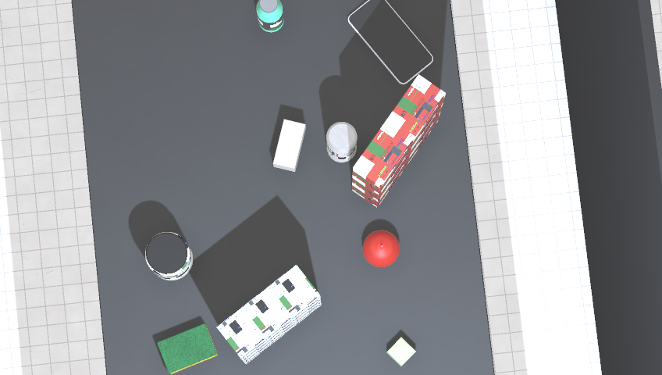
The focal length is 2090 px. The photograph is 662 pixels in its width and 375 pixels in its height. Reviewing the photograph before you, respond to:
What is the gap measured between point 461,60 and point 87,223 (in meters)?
0.864

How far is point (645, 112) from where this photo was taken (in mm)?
3447

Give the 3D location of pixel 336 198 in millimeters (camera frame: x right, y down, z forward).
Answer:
(9, 19, 3736)

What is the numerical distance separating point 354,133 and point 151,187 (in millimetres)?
393

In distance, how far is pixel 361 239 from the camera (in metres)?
3.726

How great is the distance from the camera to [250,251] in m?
3.724

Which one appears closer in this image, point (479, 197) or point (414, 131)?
point (414, 131)

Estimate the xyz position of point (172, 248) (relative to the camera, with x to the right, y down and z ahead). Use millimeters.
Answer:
(-274, 104, 3613)

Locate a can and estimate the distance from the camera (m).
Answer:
(341, 141), 3.614 m

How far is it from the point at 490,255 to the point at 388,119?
3.252 ft

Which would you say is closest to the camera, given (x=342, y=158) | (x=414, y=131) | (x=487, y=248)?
(x=414, y=131)

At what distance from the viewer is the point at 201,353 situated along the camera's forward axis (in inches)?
144.32

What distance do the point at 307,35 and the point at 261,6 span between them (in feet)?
0.520

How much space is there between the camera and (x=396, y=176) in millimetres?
3669

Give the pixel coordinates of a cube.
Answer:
(400,351)

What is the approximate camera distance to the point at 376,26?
12.366 feet

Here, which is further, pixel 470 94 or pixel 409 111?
pixel 470 94

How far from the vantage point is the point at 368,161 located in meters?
3.454

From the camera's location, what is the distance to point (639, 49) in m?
3.435
